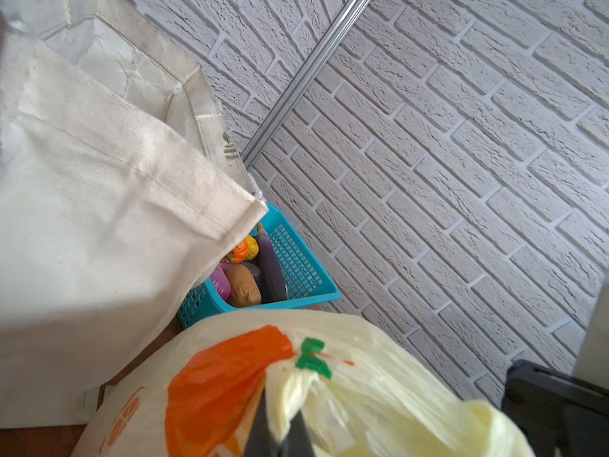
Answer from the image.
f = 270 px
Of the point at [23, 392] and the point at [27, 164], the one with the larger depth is the point at [23, 392].
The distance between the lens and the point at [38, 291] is one hundred forty-one millimetres.
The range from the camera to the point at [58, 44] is two hundred two millimetres.
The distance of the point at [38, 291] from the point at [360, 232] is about six hundred sixty-six millimetres.
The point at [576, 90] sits five hundred eighty-eight millimetres from the camera.
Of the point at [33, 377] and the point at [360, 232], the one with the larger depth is the point at [360, 232].
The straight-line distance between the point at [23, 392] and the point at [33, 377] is seventeen millimetres.
